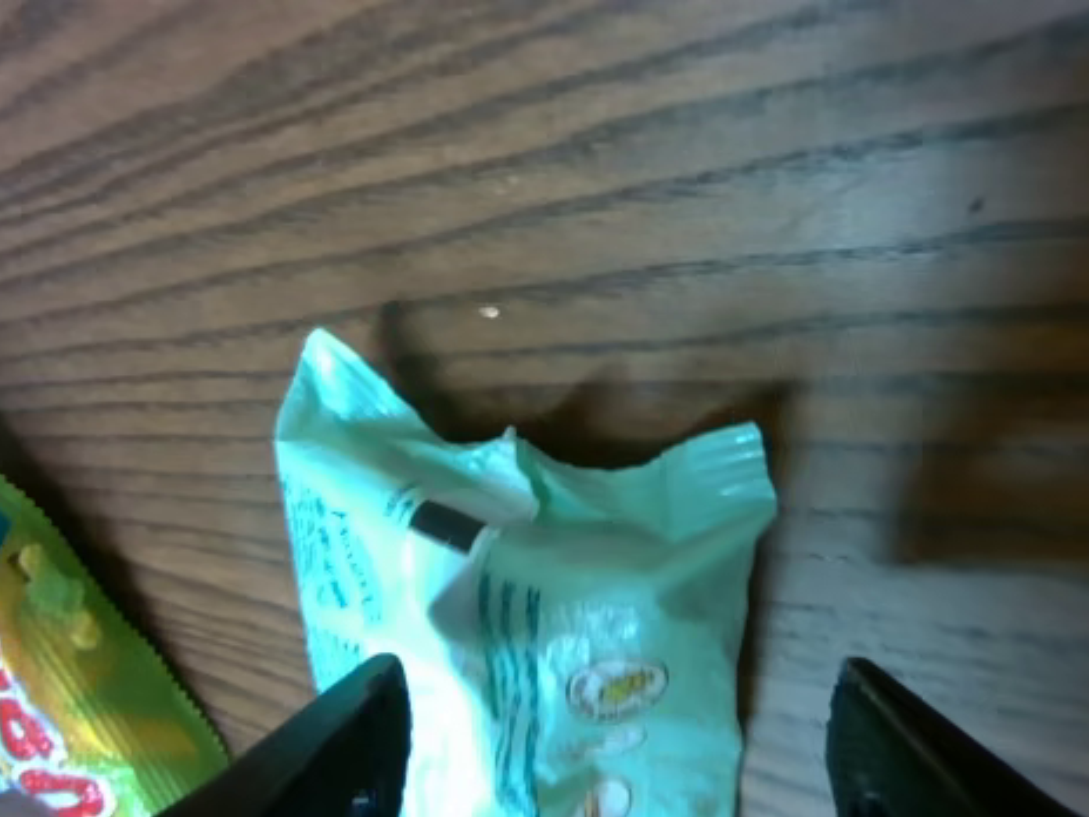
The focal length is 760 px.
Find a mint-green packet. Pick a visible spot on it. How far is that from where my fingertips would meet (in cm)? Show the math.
Where the fingertips would meet: at (613, 699), depth ≈ 9.5 cm
Mint-green packet: at (540, 576), depth ≈ 9.9 cm
Forward = object depth − fingertip depth = 9.9 − 9.5 = 0.4 cm
Right of the fingertips ≈ -0.9 cm
Down from the fingertips ≈ -1.5 cm
Straight-line distance = √(forward² + right² + down²) = √(0.4² + (-0.9)² + (-1.5)²) = 1.8 cm
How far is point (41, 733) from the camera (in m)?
0.180
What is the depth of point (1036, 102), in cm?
8.2
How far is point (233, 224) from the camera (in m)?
0.138
